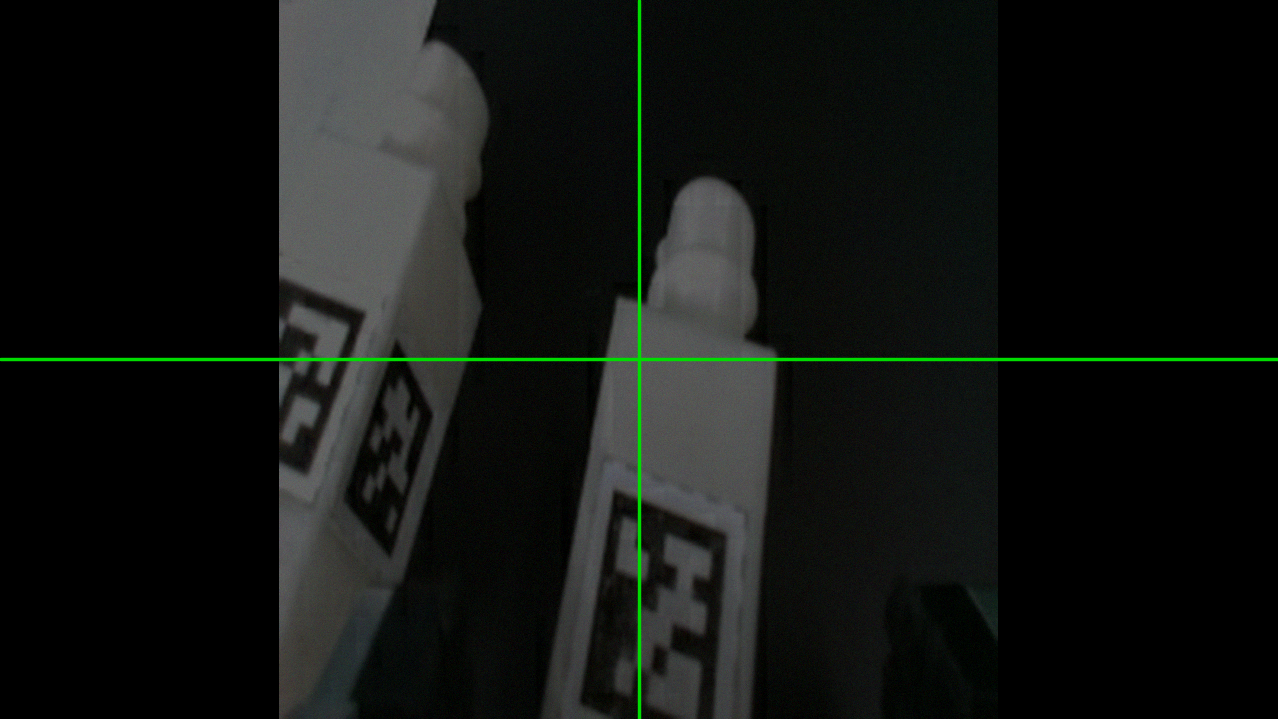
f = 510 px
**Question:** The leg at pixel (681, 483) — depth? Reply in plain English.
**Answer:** Depth: 9 cm.

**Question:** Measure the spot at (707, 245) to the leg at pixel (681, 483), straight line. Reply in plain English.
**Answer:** Roughly 3 cm.

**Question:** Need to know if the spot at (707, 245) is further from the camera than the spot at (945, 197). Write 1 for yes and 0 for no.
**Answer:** 0

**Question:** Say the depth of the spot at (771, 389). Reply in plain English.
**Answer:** That's 9 cm.

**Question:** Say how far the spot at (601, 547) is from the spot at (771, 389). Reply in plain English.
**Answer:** About 3 cm, straight-line.

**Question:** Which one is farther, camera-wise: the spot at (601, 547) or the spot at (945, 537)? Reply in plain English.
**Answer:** The spot at (945, 537) sits farther back.

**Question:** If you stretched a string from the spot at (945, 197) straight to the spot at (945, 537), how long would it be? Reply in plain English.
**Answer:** I'd say 6 cm.

